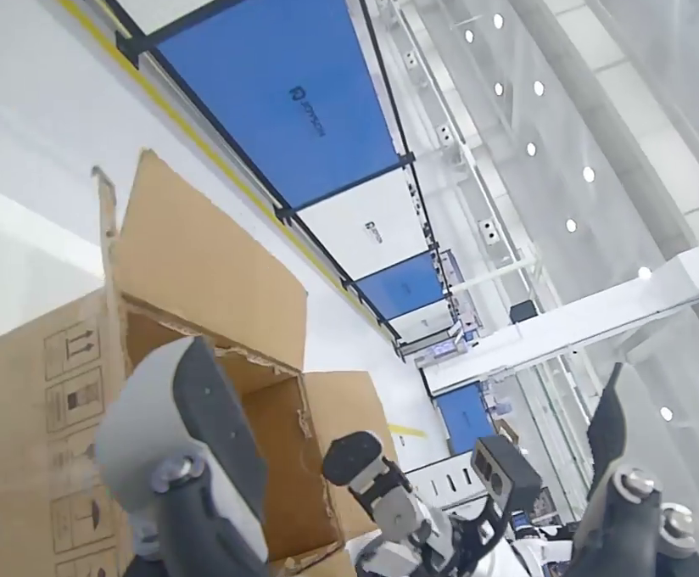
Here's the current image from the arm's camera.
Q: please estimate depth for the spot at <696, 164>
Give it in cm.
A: 518.8
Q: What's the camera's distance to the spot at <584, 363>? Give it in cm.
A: 722.2
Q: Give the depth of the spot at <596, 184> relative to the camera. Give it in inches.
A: 249.0
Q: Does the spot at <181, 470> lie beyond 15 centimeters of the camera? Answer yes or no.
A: no
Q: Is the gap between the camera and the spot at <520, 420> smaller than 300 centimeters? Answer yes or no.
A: no
